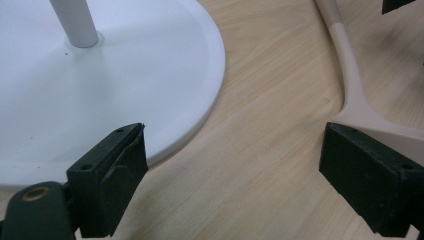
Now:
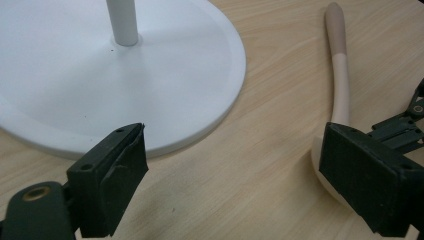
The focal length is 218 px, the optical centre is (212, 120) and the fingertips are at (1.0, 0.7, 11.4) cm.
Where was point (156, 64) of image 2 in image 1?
[120, 66]
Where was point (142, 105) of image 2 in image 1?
[105, 116]
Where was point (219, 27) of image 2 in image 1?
[193, 18]
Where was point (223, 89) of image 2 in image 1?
[200, 90]
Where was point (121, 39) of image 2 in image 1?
[76, 40]
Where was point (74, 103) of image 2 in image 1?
[20, 121]
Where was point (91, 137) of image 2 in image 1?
[39, 164]
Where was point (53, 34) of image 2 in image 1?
out of view
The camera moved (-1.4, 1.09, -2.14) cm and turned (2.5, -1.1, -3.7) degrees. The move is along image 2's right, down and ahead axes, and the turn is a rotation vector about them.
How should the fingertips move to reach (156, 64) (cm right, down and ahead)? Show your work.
Same point in image 1: (120, 66)
Lens distortion: small
Without the rotation = (120, 66) rotated by (-2.5, 1.1, 3.7) degrees = (129, 71)
Disparity in x = 129 - 156 = -27 px
Pixels from centre = 129 - 212 = -83 px
Depth = (focal length * move right - pixels from centre * move ahead) / disparity = (218 * (-1.4) - (-83) * (-2.14)) / (-27) = (-305.2 - 177.62) / (-27) = -482.82 / (-27) = 17.9 cm
Right of the camera = (x - centre x) * depth / focal length = (156 - 212) * 17.9 / 218 = -4.6 cm
Down from the camera = (y - centre y) * depth / focal length = (64 - 120) * 17.9 / 218 = -4.6 cm
From the fingertips = (right, down, depth) - fingertips = (-4.6, -4.6, 17.9) - (1.0, 0.7, 11.4) = (-5.6, -5.3, 6.5) cm
Between the fingers? no
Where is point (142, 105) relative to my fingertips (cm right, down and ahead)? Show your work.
Same point in image 1: (105, 116)
Lens distortion: small
Without the rotation = (105, 116) rotated by (-2.5, 1.1, 3.7) degrees = (110, 119)
Disparity in x = 110 - 142 = -32 px
Pixels from centre = 110 - 212 = -102 px
Depth = (focal length * move right - pixels from centre * move ahead) / disparity = (218 * (-1.4) - (-102) * (-2.14)) / (-32) = (-305.2 - 218.28) / (-32) = -523.48 / (-32) = 16.4 cm
Right of the camera = (x - centre x) * depth / focal length = (142 - 212) * 16.4 / 218 = -5.3 cm
Down from the camera = (y - centre y) * depth / focal length = (105 - 120) * 16.4 / 218 = -1.1 cm
From the fingertips = (right, down, depth) - fingertips = (-5.3, -1.1, 16.4) - (1.0, 0.7, 11.4) = (-6.3, -1.8, 5.0) cm
Between the fingers? no
